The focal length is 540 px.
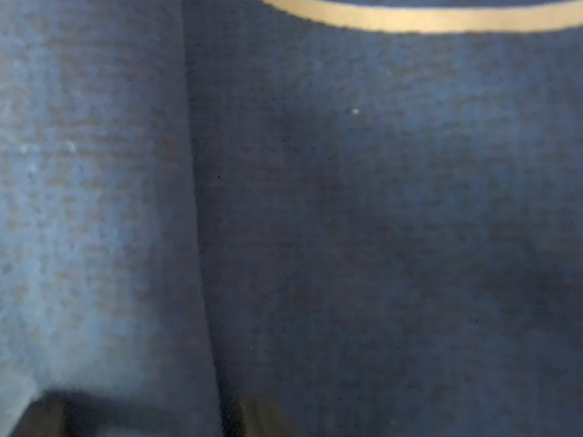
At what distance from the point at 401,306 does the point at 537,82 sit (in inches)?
1.78

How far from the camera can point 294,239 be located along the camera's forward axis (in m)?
0.123

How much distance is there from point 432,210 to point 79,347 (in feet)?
0.231

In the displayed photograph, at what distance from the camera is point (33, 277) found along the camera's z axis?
0.288ft

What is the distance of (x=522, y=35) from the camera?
112 mm

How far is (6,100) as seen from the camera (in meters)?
0.085

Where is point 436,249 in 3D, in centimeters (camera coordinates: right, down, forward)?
(2.5, 0.4, 11.9)

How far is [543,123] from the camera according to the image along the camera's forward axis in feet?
0.369

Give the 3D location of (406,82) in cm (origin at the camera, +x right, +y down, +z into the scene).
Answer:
(2.1, -2.5, 11.6)

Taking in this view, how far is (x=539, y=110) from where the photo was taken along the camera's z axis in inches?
4.42

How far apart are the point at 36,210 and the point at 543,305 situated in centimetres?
9.1

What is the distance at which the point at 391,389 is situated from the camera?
120 millimetres

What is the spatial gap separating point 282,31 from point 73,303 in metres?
0.072

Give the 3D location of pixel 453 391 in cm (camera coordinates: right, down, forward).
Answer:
(2.6, 2.8, 11.9)

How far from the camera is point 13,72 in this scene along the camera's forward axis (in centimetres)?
8.5

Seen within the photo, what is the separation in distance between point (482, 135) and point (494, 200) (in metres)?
0.011

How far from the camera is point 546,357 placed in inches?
4.64

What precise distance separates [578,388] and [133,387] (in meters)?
0.076
